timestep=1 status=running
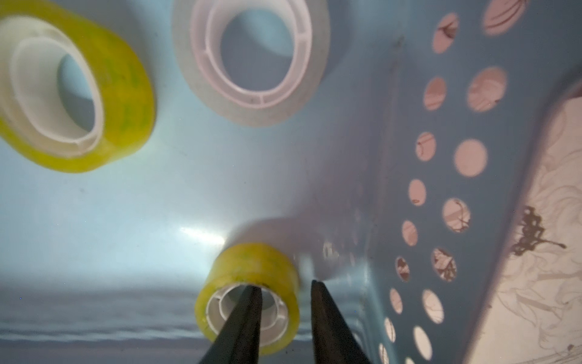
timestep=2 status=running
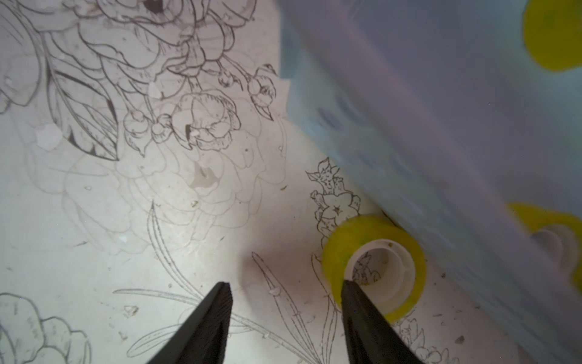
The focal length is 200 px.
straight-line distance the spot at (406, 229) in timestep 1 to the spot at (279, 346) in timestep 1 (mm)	74
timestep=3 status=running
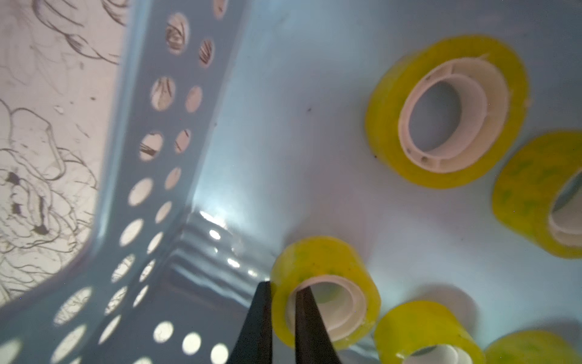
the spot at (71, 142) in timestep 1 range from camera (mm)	71
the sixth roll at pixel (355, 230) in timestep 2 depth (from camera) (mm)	107
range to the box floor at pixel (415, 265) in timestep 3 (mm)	110
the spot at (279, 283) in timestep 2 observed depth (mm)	113
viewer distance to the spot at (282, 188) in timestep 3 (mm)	102
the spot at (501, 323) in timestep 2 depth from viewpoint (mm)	125
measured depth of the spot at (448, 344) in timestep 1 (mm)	61
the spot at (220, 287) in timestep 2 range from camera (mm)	89
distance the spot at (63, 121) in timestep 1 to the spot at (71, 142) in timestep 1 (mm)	19
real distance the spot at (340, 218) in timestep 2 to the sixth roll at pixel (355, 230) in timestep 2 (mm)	10
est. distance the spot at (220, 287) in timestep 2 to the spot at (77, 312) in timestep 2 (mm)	81
